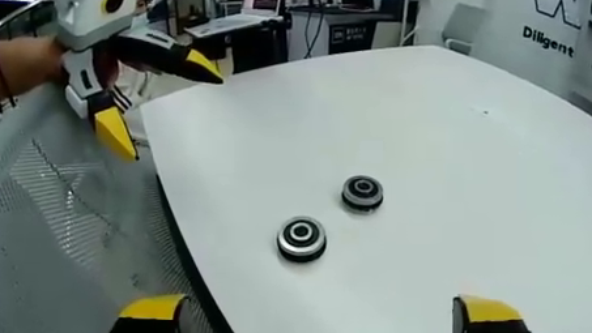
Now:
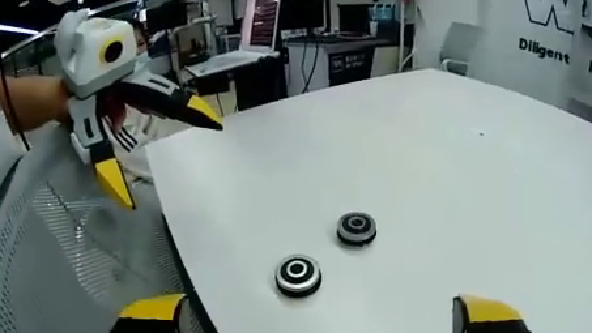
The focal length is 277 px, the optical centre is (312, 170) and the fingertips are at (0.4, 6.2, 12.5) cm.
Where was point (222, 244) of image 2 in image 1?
[220, 205]
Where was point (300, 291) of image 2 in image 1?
[303, 255]
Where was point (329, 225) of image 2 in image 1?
[334, 188]
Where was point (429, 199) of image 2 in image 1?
[434, 170]
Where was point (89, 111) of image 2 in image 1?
[86, 64]
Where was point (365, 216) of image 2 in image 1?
[372, 180]
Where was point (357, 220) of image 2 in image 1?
[364, 183]
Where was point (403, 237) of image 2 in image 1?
[407, 206]
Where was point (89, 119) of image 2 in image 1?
[86, 71]
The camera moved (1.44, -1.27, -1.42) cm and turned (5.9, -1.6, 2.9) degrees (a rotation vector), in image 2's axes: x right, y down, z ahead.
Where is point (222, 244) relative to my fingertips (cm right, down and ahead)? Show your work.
Match in image 1: (220, 205)
Lens distortion: small
Corrected for the turn = (220, 205) rotated by (-5.9, 1.6, -2.9) degrees = (229, 239)
Disparity in x = 229 - 222 = 7 px, too small to triangulate
Estimated depth ≈ 29.8 cm
Right of the camera ≈ -10.2 cm
Down from the camera ≈ 8.5 cm
From the fingertips = (right, down, depth) - fingertips = (-10.2, 8.5, 29.8) - (0.4, 6.2, 12.5) = (-10.6, 2.3, 17.3) cm
Between the fingers? no
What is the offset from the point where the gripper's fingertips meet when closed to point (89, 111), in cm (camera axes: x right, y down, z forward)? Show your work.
Match in image 1: (86, 64)
Lens distortion: too large to triangulate
Estimated depth ≈ 19.4 cm
Right of the camera ≈ -21.0 cm
Down from the camera ≈ -5.5 cm
From the fingertips = (right, down, depth) - fingertips = (-21.0, -5.5, 19.4) - (0.4, 6.2, 12.5) = (-21.4, -11.7, 6.9) cm
Between the fingers? no
